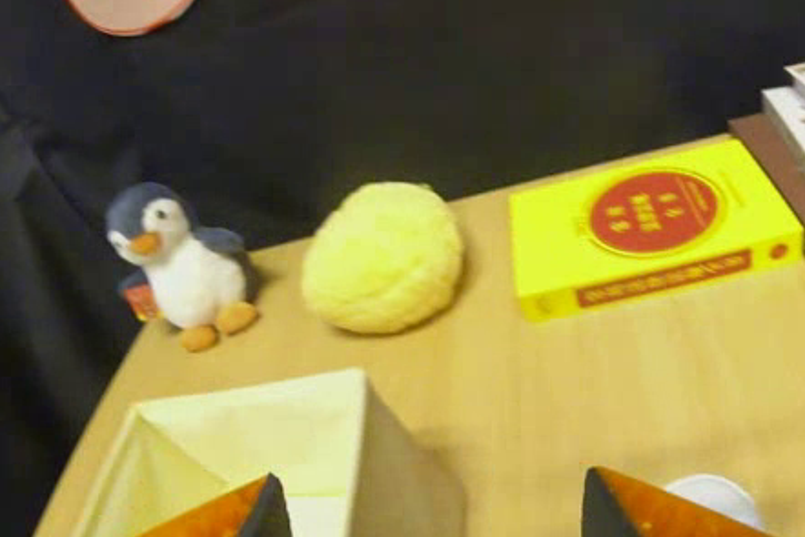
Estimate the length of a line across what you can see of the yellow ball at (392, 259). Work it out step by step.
Actual size ≈ 15.2 cm
Edge pixels: (303, 259), (465, 259)
Apparent size = 465 - 303 = 162 px
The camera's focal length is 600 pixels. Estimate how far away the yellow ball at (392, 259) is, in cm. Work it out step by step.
Distance from the camera = focal length · actual size / apparent size = 600 · 15.2 / 162 = 56.3 cm
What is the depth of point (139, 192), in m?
0.623
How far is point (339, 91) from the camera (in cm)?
78.9
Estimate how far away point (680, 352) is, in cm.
42.7
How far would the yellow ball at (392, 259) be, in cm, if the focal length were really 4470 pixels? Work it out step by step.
Distance from the camera = focal length · actual size / apparent size = 4470 · 15.2 / 162 = 419.4 cm
